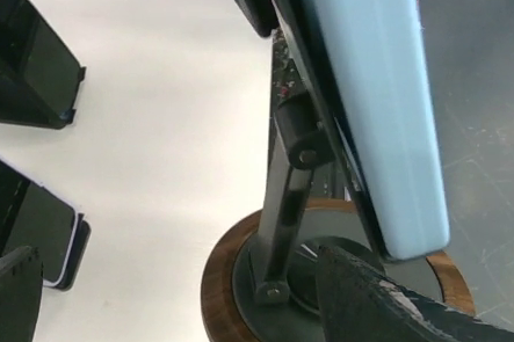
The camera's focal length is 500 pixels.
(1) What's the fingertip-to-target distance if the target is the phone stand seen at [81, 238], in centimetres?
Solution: 34.1cm
